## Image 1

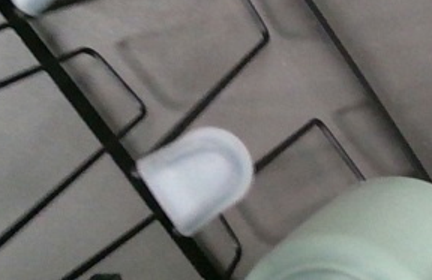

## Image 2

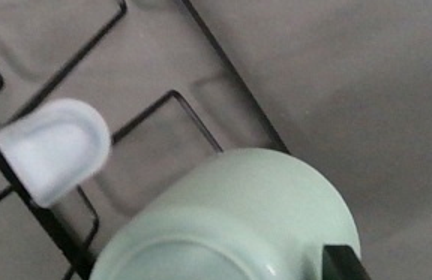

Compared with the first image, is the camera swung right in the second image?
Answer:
yes
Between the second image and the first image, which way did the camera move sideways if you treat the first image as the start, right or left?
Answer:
right
